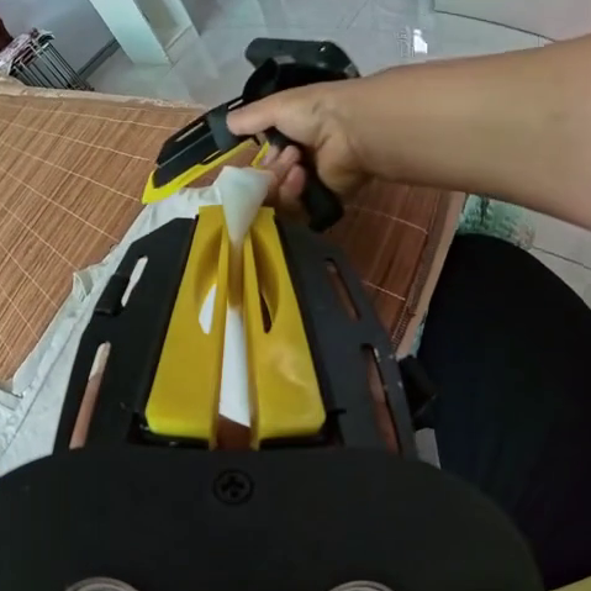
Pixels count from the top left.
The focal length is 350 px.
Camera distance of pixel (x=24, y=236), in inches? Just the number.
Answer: 24.3
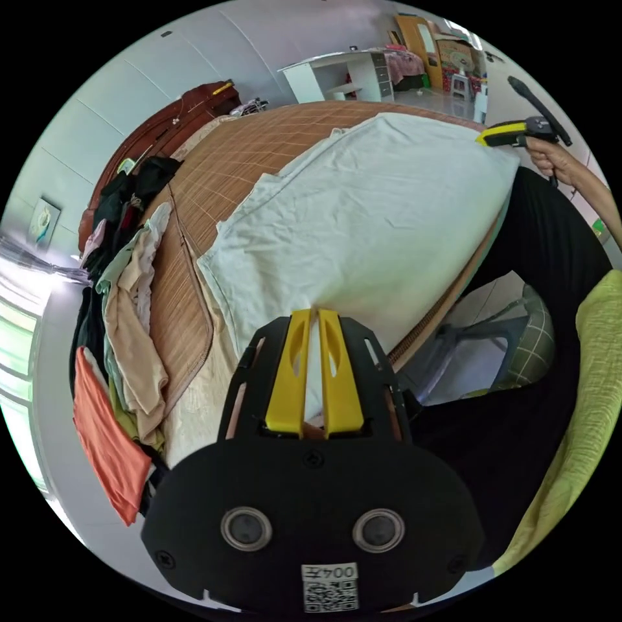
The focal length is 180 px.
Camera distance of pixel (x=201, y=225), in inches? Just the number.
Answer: 18.9
